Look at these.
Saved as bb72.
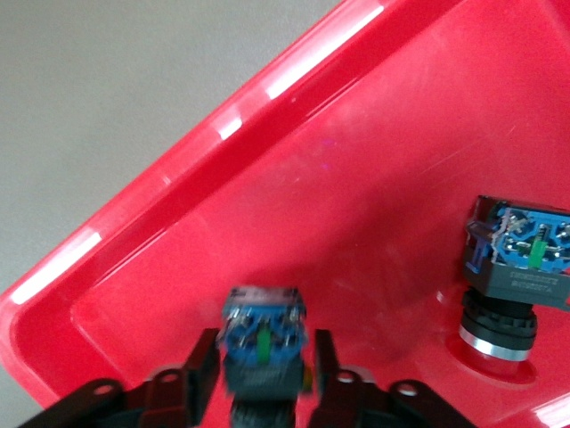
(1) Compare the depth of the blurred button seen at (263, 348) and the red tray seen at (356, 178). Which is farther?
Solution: The red tray.
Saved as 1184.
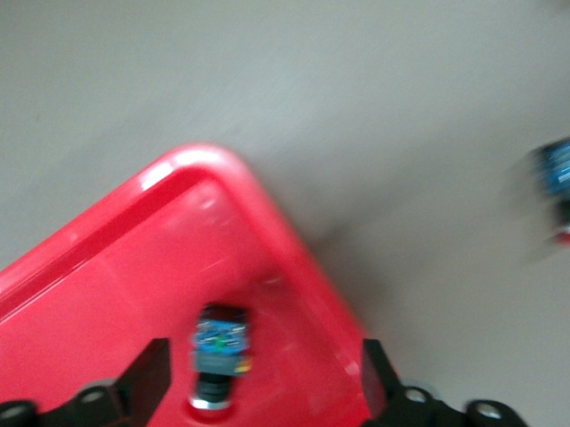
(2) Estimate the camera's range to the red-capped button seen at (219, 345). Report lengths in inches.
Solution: 8.9 inches.
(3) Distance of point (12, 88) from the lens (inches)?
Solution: 9.1 inches.
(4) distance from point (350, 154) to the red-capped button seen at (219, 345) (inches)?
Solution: 6.2 inches.
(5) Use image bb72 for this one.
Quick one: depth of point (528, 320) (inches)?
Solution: 5.6 inches.
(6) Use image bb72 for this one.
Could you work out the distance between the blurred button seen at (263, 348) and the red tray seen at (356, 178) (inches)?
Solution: 3.4 inches.
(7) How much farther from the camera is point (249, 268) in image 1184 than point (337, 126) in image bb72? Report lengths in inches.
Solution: 3.7 inches.
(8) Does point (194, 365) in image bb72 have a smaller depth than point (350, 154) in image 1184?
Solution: Yes.
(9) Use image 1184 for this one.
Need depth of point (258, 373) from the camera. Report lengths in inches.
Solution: 10.5 inches.
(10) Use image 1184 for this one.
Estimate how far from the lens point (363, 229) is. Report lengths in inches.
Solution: 10.1 inches.
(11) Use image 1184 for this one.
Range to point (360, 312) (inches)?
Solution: 10.5 inches.
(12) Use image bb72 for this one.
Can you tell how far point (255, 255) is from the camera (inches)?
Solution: 7.1 inches.
